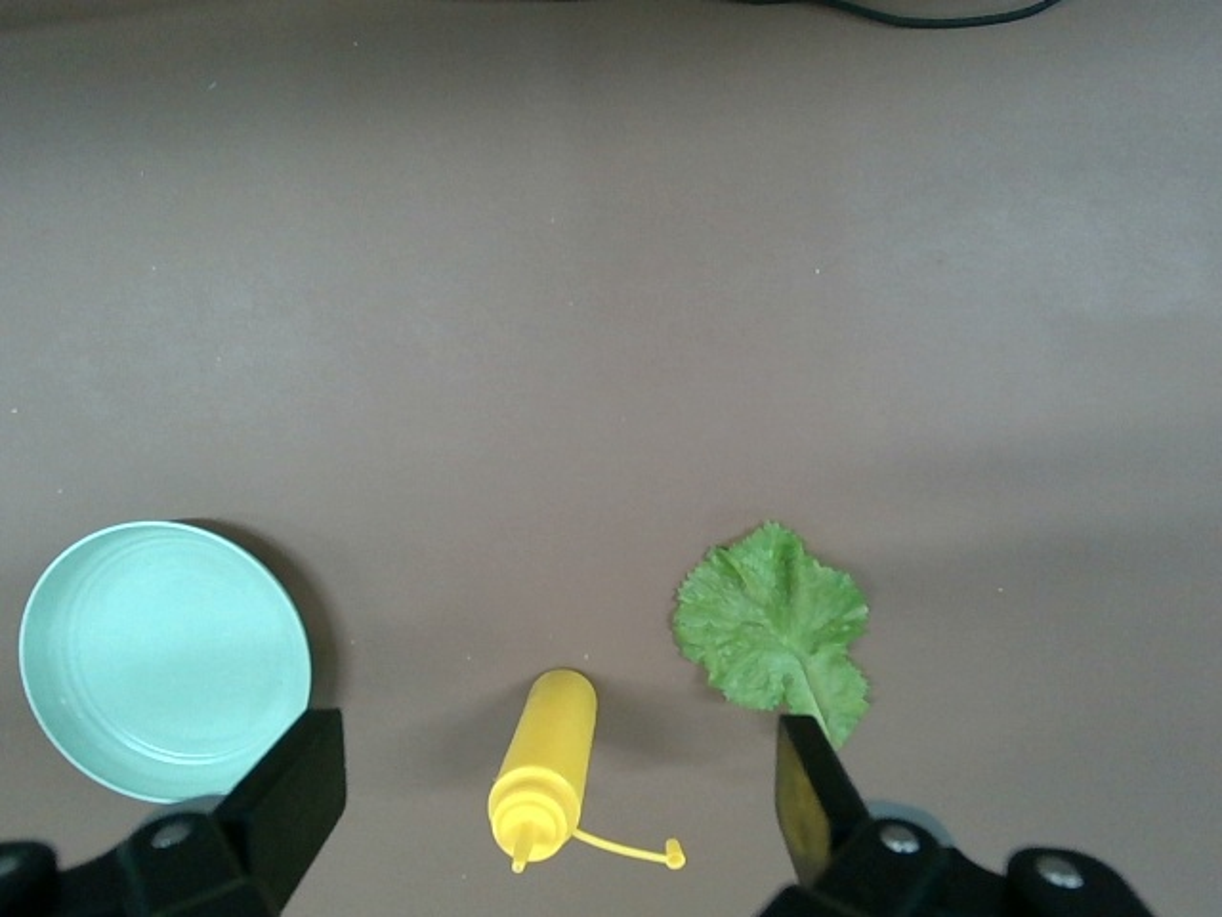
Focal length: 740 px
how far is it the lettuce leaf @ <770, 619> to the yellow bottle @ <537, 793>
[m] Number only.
0.197
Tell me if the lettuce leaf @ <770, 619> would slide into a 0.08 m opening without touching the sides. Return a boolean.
false
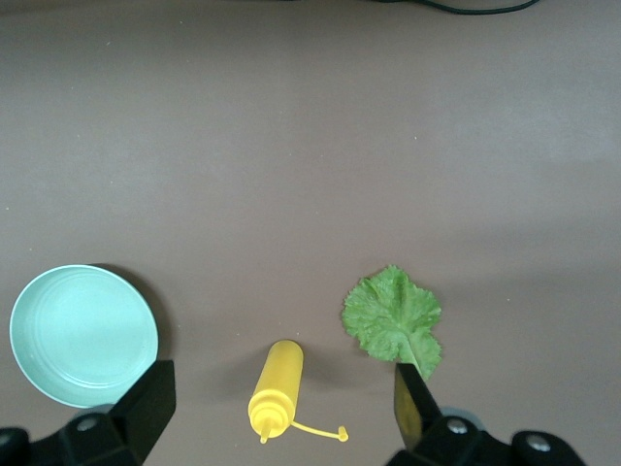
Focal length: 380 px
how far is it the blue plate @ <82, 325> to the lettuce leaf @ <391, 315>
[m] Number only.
0.420
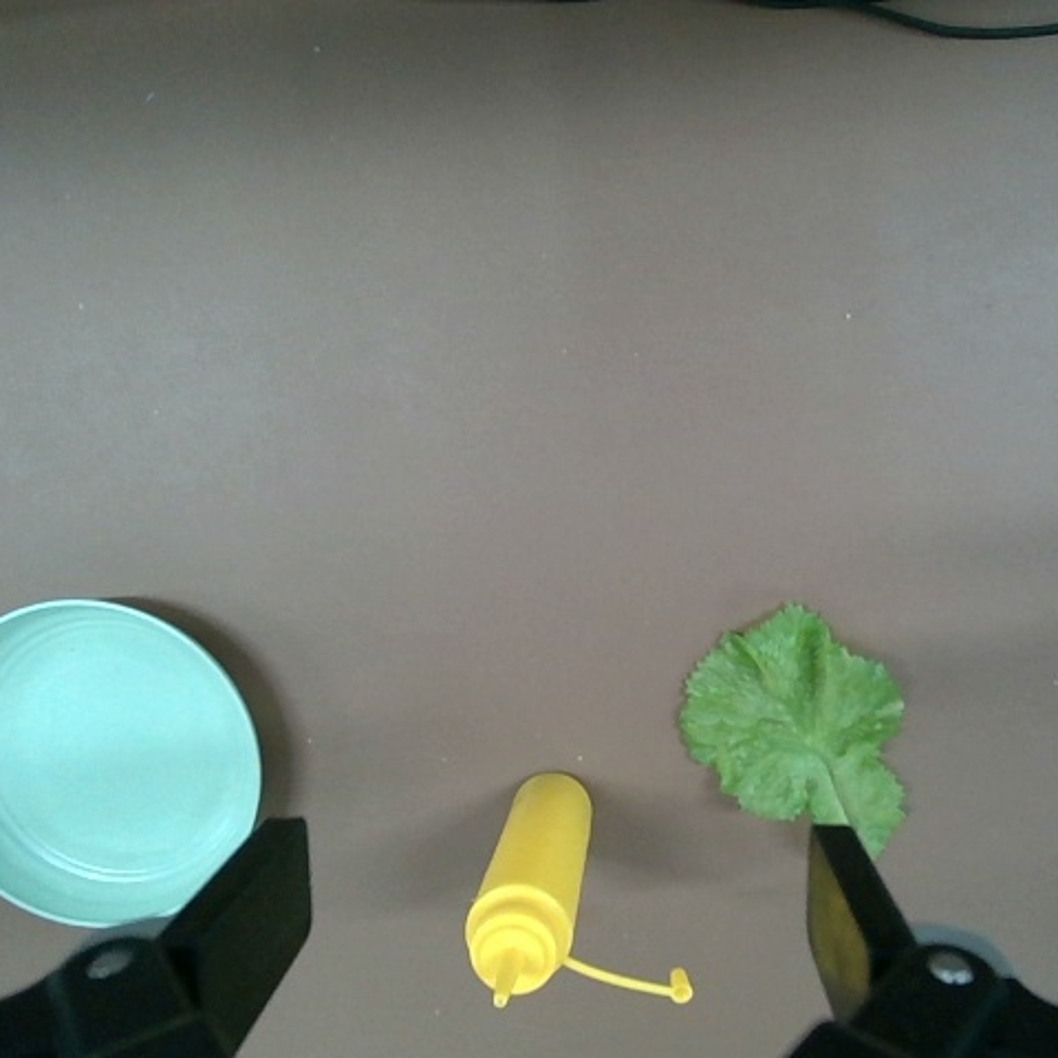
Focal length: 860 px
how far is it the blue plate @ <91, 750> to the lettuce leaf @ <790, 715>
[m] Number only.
0.418
